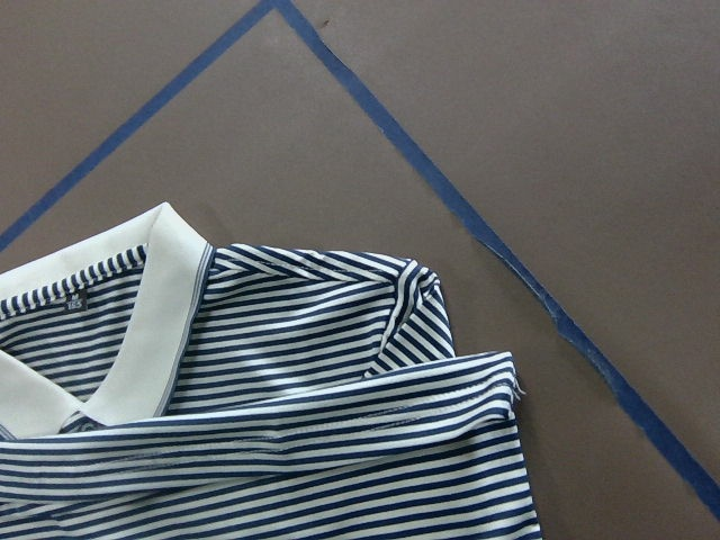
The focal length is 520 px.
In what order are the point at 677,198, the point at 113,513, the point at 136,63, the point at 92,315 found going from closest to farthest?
the point at 677,198
the point at 113,513
the point at 92,315
the point at 136,63

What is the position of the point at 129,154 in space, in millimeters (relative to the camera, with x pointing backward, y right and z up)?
(-328, -146, 72)

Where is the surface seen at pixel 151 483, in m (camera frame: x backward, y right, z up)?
(-0.278, -0.112, -0.115)

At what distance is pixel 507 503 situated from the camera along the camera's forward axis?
9.55 inches

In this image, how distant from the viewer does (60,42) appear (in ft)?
1.159

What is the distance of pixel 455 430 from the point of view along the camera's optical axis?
24.6 centimetres

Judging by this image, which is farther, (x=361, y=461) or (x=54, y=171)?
(x=54, y=171)

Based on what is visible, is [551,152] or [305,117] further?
[305,117]

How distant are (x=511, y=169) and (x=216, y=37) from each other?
0.659 ft

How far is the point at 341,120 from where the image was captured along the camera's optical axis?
0.300m

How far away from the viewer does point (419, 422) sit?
25.2 cm

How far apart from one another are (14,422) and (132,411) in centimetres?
7.8

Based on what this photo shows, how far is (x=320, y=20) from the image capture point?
312 millimetres

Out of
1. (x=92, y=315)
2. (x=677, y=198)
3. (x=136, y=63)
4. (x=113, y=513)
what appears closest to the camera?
(x=677, y=198)

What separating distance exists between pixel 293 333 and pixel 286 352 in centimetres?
1.1

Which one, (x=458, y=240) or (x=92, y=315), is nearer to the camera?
(x=458, y=240)

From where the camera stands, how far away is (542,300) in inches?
10.26

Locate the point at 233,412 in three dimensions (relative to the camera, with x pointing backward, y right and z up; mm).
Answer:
(-268, -66, -74)

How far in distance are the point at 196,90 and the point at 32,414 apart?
8.54 inches

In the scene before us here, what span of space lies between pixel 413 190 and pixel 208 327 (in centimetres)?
13.8

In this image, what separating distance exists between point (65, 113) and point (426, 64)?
0.781 feet

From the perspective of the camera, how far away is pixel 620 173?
0.262 metres

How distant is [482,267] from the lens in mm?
270
